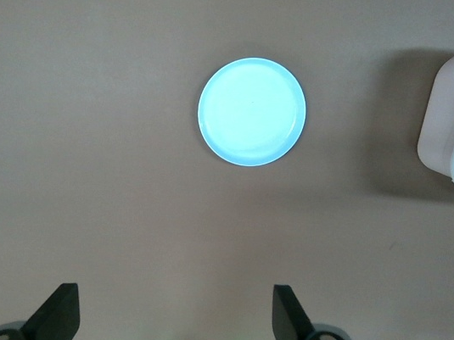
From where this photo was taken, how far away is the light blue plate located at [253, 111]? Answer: 22.8 in
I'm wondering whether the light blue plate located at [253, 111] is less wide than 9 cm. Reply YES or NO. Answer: NO
